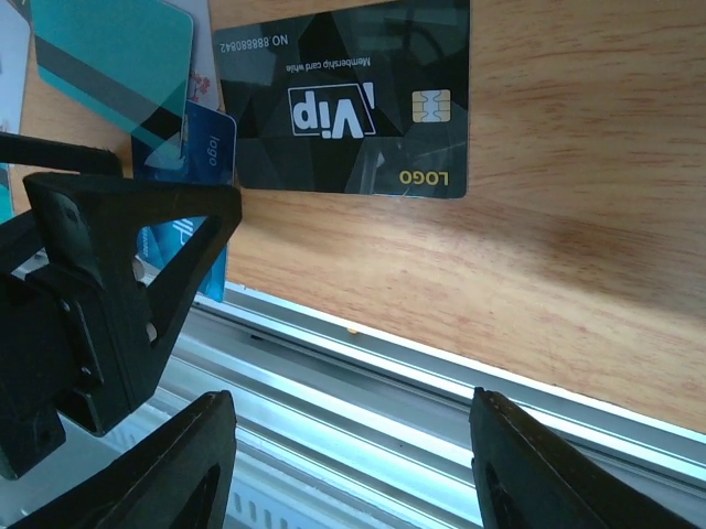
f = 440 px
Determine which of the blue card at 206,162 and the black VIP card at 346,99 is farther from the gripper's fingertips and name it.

the blue card

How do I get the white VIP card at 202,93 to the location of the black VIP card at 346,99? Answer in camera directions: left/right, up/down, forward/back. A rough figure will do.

right: 0.05 m, down: 0.01 m, back: 0.02 m

